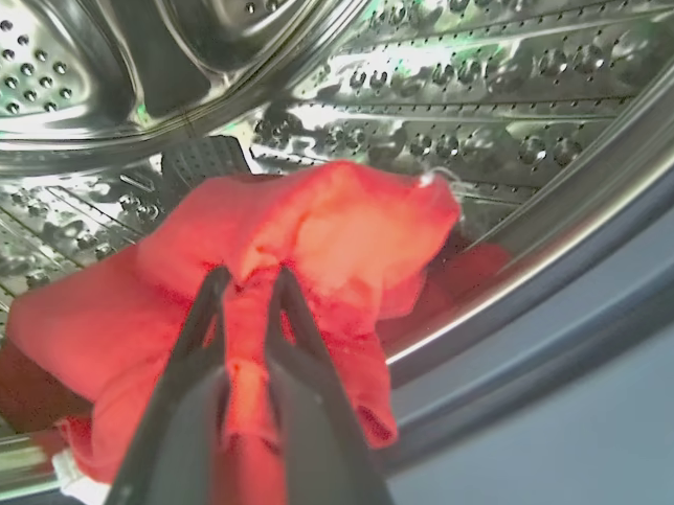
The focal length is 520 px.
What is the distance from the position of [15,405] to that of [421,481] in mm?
147

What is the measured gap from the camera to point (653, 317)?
0.492 ft

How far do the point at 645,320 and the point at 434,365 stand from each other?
0.062m

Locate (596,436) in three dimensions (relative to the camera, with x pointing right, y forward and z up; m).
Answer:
(0.069, 0.150, -0.050)

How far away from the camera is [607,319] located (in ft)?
0.517

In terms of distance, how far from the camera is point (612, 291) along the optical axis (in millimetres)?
158

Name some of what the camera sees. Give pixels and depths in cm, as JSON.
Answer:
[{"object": "grey seal", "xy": [638, 390], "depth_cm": 14.7}]

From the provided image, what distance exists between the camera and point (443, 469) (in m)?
0.165

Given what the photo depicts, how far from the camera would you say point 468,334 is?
18.1 cm

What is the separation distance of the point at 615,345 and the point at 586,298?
0.015 metres

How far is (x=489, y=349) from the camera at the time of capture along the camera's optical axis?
0.176 meters

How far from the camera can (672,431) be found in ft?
0.459

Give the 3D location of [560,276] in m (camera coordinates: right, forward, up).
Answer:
(0.067, 0.167, -0.007)

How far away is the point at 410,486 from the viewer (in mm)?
165
